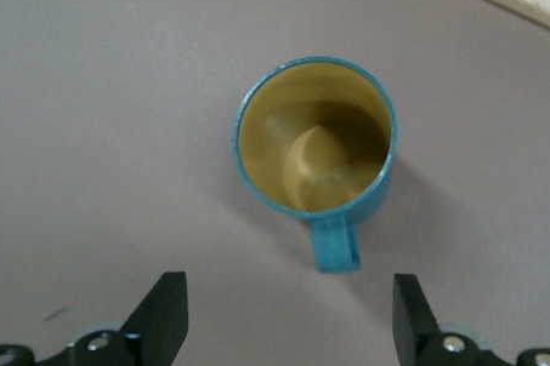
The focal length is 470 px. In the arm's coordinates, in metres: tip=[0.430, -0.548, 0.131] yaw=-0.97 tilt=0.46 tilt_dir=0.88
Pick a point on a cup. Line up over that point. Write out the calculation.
Cup: pixel (316, 139)
Spot straight below the gripper: (334, 306)
Offset right in the picture ~ -0.008 m
Offset up in the picture ~ 0.110 m
Picture right, in the arm's axes = (cos(yaw), sin(yaw)) = (cos(-0.97), sin(-0.97)) = (0.565, -0.825)
Picture up, in the arm's axes = (-sin(yaw), cos(yaw)) = (0.825, 0.565)
Move = offset right * picture right + offset up * picture up = -0.008 * (0.565, -0.825) + 0.110 * (0.825, 0.565) = (0.086, 0.069) m
Target = tip + move = (0.430, -0.548) + (0.086, 0.069) = (0.516, -0.479) m
Distance to move = sqrt(0.086**2 + 0.069**2) = 0.110 m
Lined up already (within 0.02 m)? 0.110 >= 0.02, so no
